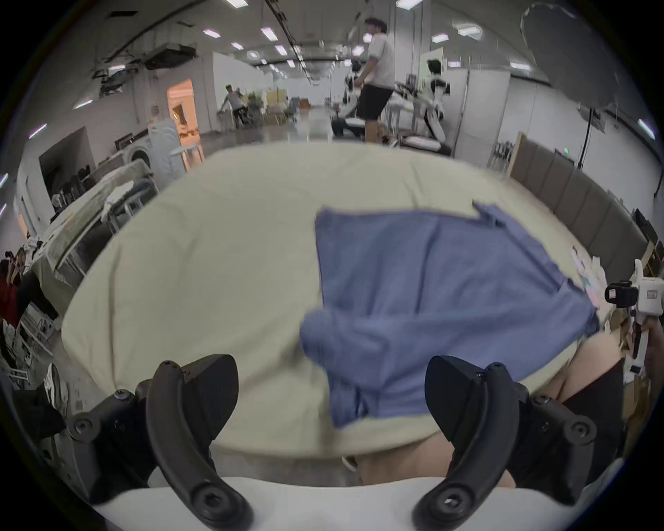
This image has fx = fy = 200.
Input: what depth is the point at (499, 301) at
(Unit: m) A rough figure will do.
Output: 0.22 m
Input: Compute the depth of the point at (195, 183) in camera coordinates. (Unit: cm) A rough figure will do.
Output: 53 cm
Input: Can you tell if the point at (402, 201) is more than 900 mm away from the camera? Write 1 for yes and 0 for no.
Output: 0
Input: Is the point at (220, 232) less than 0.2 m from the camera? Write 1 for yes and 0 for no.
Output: 0
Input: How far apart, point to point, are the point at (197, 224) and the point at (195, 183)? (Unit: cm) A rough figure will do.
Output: 33 cm
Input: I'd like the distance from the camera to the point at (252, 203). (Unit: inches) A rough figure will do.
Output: 16 in
